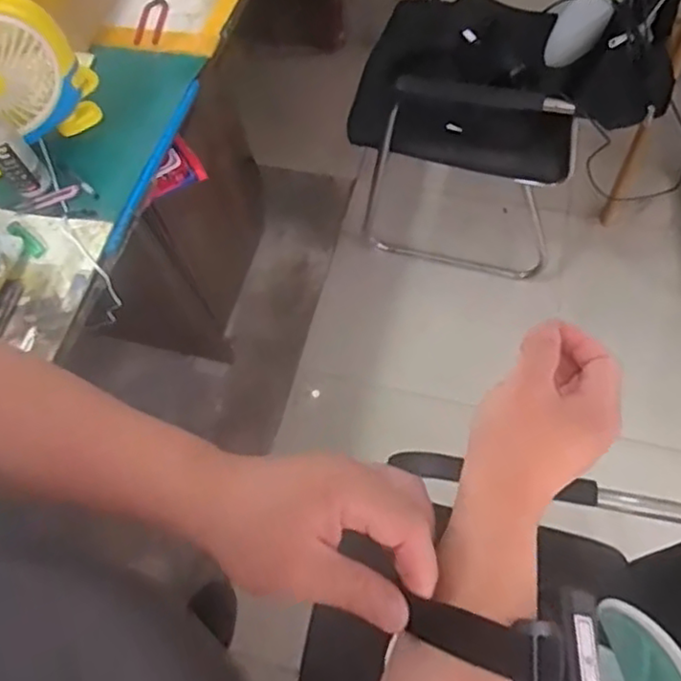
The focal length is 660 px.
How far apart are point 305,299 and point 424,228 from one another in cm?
36.4

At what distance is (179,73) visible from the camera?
105.1 cm

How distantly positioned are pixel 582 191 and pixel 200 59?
1.053 metres

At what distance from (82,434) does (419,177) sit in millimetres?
1499

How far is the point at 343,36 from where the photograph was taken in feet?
6.620

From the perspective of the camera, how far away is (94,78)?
1003mm

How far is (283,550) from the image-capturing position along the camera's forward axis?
0.354 metres

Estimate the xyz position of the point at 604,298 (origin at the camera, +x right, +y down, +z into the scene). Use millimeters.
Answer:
(639, -110, 1591)

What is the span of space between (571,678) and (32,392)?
32.7 cm

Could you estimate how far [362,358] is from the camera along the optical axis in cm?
165.3

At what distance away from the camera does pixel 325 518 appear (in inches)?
13.87

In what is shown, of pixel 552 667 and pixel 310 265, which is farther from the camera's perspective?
pixel 310 265

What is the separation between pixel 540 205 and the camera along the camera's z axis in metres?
1.719

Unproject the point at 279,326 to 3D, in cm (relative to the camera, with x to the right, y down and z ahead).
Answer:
(-15.3, -4.7, 169.1)

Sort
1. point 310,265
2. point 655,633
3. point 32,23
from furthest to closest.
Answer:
point 310,265 → point 32,23 → point 655,633

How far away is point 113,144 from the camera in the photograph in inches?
39.48

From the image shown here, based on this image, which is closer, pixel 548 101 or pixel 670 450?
pixel 548 101

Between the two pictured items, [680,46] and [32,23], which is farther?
[680,46]

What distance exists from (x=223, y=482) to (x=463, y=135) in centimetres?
110.9

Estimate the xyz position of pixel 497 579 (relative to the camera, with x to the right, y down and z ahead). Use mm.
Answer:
(81, 119, 362)

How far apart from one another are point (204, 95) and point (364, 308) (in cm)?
68.2

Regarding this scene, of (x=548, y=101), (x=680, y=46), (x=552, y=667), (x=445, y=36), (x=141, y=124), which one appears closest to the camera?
(x=552, y=667)

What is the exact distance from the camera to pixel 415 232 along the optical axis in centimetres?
171.0
